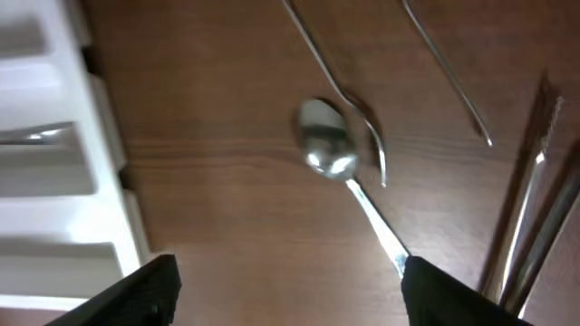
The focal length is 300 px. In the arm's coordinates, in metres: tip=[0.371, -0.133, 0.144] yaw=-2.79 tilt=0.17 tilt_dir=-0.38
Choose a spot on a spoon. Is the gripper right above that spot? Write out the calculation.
Spoon: pixel (324, 139)
Where the gripper would land: (312, 146)
Offset right in the picture ≈ 0.009 m
Offset up in the picture ≈ 0.005 m
Picture right, in the arm's axes = (cos(yaw), sin(yaw)) = (cos(-2.79), sin(-2.79)) = (-0.939, -0.344)
Picture up, in the arm's axes = (-sin(yaw), cos(yaw)) = (0.344, -0.939)
Move = offset right × picture right + offset up × picture up = 0.009 × (-0.939, -0.344) + 0.005 × (0.344, -0.939) = (-0.007, -0.008) m
Target = tip + move = (0.371, -0.133) + (-0.007, -0.008) = (0.364, -0.141) m
Distance to move = √((-0.007)² + (-0.008)²) = 0.011 m
Lined up (within 0.02 m)? 0.011 < 0.02, so yes
